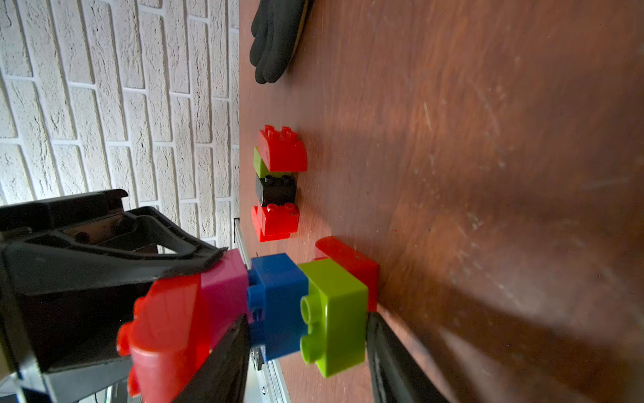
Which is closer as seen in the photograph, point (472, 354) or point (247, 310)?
point (472, 354)

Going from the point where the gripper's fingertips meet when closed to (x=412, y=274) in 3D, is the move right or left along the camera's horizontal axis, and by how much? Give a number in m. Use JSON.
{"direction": "right", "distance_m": 0.040}

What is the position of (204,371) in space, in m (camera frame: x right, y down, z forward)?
(-0.031, 0.047, 0.066)

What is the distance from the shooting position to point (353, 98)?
117 mm

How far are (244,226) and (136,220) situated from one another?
376mm

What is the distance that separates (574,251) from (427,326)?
52 millimetres

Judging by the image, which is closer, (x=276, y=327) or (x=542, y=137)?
(x=542, y=137)

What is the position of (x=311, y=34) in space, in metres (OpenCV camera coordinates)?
(0.001, -0.107, 0.159)

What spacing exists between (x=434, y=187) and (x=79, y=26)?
69.9cm

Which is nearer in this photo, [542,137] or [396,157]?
[542,137]

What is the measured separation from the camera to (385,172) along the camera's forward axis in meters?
0.10

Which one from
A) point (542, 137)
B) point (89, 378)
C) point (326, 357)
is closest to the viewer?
point (542, 137)

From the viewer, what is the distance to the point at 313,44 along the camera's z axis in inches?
6.23

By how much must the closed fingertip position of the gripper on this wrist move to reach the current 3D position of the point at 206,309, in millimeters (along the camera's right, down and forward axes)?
(-46, -5, 4)

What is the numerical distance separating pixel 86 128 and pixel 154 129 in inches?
5.05

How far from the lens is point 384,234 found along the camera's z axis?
0.338 ft

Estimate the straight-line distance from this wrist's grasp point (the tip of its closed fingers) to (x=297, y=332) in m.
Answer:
0.007

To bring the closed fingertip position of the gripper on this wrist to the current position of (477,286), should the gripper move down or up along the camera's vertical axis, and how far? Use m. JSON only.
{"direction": "up", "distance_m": 0.026}

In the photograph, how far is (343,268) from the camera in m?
0.11

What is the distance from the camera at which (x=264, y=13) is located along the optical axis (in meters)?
0.20

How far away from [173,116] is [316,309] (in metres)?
0.62

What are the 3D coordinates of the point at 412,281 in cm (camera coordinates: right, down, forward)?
(4.1, 3.1, 9.1)

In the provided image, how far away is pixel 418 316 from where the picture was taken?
9.0 cm

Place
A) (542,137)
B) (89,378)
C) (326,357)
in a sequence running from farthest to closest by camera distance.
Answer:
(89,378), (326,357), (542,137)

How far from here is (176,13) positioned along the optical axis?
502mm

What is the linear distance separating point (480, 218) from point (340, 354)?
0.228ft

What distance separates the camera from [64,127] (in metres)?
0.48
